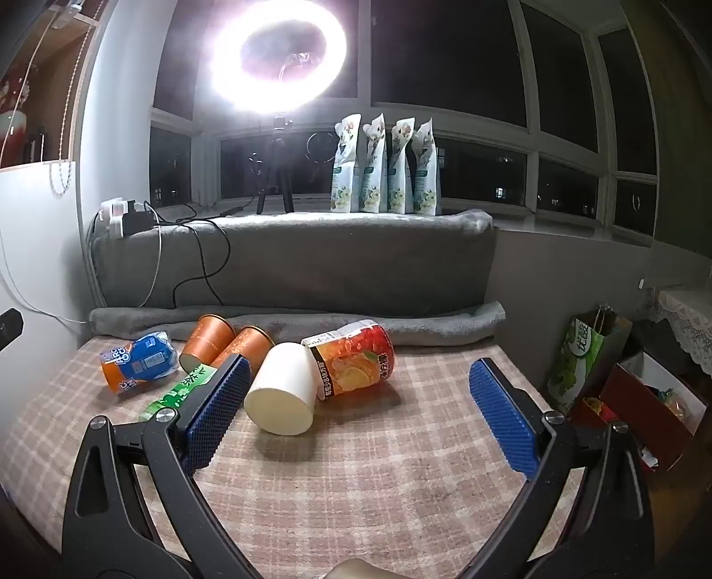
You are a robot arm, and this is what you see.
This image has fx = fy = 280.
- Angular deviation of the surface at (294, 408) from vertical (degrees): 2
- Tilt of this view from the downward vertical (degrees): 69
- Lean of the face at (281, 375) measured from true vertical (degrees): 80
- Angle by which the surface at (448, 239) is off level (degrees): 89
